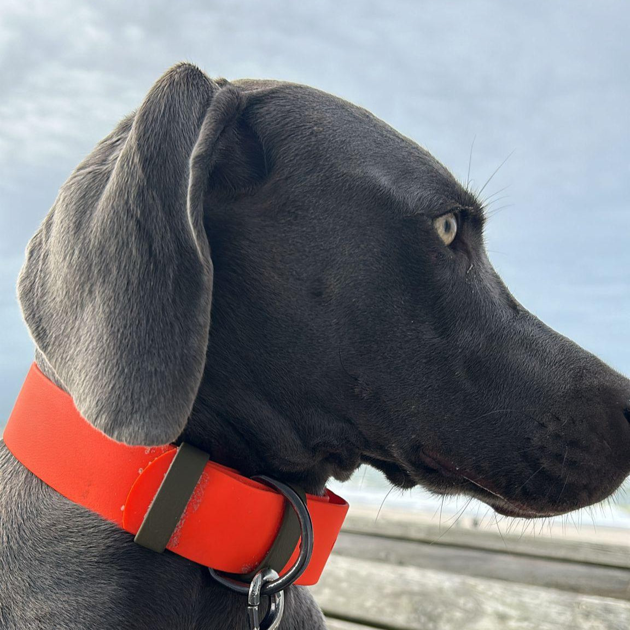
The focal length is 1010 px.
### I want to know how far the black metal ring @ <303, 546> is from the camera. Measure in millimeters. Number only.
385

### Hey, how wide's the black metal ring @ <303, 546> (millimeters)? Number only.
42

